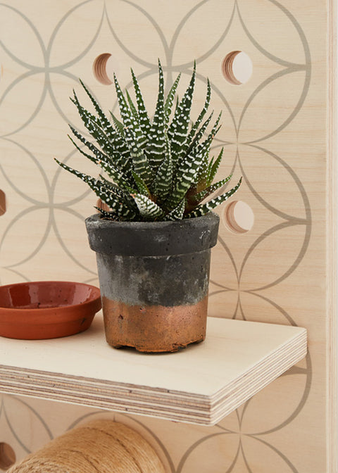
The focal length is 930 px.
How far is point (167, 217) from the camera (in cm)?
66.0
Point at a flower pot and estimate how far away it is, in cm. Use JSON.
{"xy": [153, 280], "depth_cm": 65.9}
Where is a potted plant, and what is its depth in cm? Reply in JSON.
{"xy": [153, 215], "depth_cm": 65.6}
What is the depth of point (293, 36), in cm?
73.9
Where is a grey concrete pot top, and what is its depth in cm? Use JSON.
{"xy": [153, 236], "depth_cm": 65.0}
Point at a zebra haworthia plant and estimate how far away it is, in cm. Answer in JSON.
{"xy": [151, 155], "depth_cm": 65.9}
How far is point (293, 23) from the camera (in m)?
0.739
